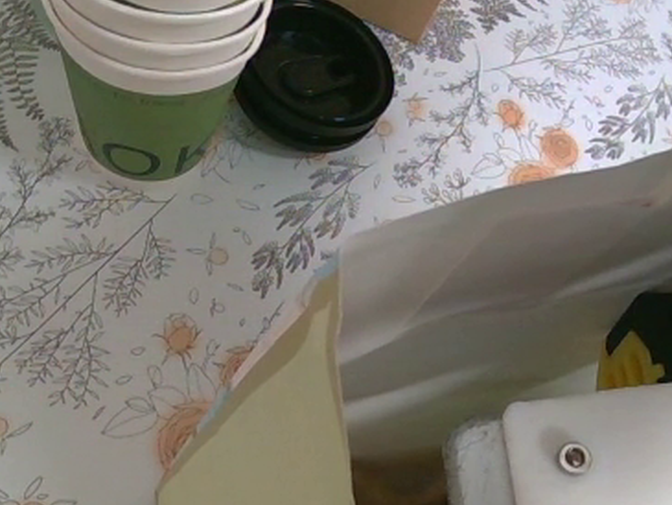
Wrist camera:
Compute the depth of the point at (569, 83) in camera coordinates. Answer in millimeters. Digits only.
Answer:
504
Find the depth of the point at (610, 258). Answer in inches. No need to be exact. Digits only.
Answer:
7
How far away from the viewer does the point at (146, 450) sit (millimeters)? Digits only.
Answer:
322
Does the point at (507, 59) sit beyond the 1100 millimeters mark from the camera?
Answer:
no
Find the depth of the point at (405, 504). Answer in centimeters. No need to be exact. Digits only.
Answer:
31
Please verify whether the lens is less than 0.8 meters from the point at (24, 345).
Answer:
yes
